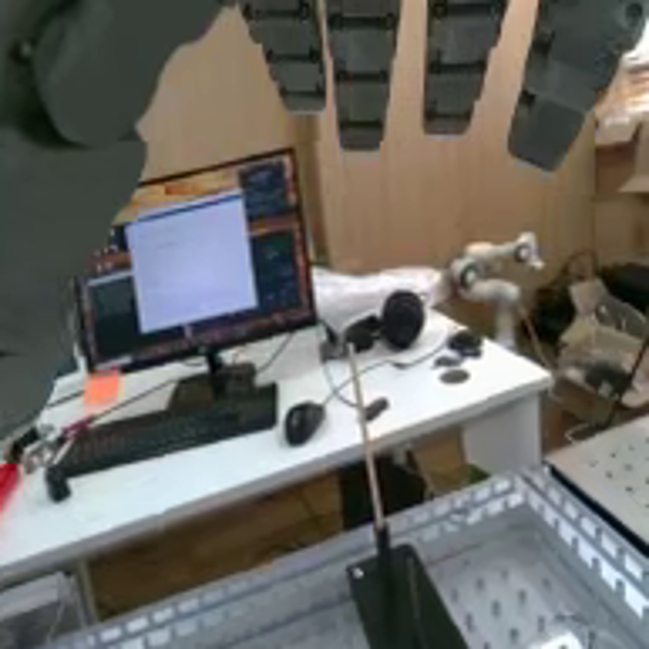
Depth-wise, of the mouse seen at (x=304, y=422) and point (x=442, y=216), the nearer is the mouse seen at (x=304, y=422).
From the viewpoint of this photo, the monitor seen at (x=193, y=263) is 1.06 m away.
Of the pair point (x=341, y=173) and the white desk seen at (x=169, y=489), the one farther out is point (x=341, y=173).
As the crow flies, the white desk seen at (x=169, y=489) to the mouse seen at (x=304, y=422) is 0.24 m.
